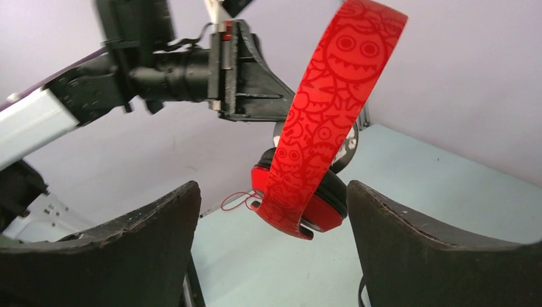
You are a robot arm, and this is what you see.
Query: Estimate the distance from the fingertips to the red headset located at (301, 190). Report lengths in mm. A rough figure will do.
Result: 20 millimetres
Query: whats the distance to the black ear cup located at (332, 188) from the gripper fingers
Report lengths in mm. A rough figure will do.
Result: 69 millimetres
